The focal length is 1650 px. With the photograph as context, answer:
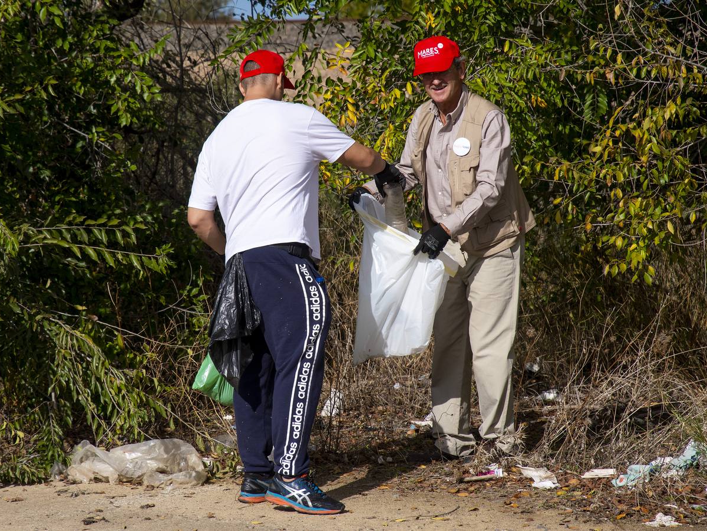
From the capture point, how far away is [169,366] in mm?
10342

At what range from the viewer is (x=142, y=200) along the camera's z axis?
422 inches

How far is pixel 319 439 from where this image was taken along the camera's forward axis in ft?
31.2

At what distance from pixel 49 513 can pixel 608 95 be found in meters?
4.55

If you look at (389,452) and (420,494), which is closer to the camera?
(420,494)

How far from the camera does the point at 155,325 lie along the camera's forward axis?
10608 millimetres

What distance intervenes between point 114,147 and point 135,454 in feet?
10.6

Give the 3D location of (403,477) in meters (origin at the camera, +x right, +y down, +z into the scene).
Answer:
(0.26, 1.08, 8.47)

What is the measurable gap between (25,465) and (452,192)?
2.73 metres

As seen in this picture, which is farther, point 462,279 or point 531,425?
point 531,425

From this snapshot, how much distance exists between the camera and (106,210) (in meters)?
10.1

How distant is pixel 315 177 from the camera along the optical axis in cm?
738

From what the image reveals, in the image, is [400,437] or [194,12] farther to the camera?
[194,12]

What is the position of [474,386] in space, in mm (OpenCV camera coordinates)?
(784, 780, 10689)

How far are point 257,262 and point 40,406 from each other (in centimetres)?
259

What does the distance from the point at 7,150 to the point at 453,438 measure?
9.78 ft

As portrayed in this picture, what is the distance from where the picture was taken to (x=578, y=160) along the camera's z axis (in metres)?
9.42

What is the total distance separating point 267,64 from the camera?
23.8 feet

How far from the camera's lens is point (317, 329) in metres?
7.16

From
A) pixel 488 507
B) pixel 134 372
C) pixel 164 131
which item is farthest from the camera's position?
pixel 164 131

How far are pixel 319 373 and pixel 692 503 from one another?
5.69ft

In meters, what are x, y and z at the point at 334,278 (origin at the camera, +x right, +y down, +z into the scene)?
(-0.14, 0.09, 11.76)

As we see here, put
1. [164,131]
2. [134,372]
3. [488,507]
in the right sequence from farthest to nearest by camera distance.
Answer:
1. [164,131]
2. [134,372]
3. [488,507]
